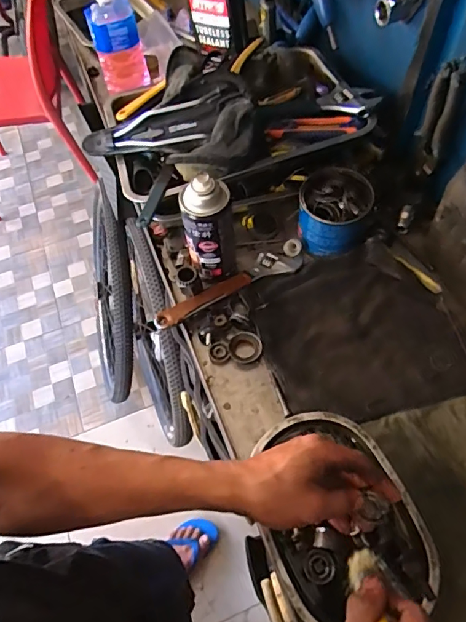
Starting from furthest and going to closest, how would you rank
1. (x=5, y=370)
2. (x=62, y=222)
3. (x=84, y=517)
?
(x=62, y=222) > (x=5, y=370) > (x=84, y=517)

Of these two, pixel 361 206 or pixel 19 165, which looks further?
pixel 19 165

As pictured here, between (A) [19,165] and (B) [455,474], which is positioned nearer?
(B) [455,474]

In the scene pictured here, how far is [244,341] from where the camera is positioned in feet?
2.10

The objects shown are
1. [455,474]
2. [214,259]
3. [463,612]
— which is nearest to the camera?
[463,612]

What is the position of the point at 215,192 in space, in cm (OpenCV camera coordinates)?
(-2.1, -14.4, 55.7)

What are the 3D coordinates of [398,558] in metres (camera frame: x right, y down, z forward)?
(0.161, 0.241, 0.472)

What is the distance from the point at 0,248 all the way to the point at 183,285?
1527 mm

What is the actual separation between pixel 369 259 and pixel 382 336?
0.12m

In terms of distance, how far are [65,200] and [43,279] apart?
0.42 m

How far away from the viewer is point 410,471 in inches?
21.39

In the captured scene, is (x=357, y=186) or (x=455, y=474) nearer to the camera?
(x=455, y=474)

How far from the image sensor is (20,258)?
71.83 inches

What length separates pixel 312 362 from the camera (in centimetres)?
61.6

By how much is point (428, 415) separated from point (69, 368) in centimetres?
126.3

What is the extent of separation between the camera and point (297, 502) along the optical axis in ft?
1.28

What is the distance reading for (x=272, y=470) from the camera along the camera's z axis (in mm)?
402

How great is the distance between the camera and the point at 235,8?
81.7 cm

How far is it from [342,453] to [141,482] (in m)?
0.17

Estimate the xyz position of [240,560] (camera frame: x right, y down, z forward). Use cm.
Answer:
(1.9, 65.1, 126.3)

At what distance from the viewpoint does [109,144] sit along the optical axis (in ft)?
2.30

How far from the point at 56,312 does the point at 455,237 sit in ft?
4.76

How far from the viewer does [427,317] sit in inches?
25.04
